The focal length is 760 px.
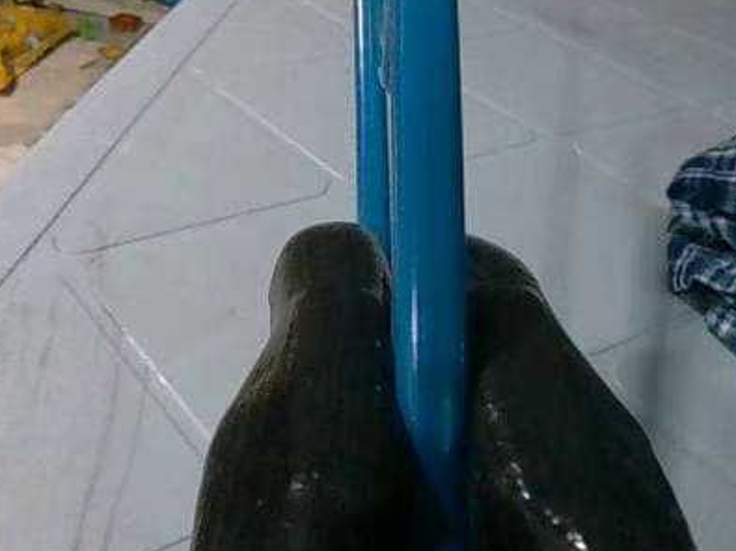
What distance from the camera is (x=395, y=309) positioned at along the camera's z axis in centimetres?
6.8

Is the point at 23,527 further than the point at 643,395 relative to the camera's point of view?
No

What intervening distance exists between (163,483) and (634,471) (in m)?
0.183

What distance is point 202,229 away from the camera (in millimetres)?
312

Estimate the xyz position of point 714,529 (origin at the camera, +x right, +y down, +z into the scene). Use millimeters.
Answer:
(106, 78, 240)

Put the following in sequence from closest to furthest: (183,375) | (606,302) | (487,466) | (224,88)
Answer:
1. (487,466)
2. (183,375)
3. (606,302)
4. (224,88)

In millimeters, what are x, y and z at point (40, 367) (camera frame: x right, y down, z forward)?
(-106, 30, 243)

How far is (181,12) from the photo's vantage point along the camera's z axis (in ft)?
1.561

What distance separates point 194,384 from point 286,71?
239mm

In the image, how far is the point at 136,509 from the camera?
212mm

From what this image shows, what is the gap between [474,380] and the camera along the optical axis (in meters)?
0.068

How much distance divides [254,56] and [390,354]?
1.324 ft

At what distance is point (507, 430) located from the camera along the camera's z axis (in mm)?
63

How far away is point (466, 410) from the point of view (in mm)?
67

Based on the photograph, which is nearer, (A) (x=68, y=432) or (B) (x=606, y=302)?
(A) (x=68, y=432)

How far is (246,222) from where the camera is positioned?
322 millimetres

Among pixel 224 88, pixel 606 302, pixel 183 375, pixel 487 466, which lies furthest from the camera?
pixel 224 88

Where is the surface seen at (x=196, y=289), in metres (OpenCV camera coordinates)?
(-0.065, 0.005, 0.284)

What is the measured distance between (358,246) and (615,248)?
0.284 meters

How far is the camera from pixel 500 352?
69mm

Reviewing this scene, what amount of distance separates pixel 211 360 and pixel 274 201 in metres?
0.099

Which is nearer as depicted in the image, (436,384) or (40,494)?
(436,384)

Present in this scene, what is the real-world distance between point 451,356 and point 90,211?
0.896 ft
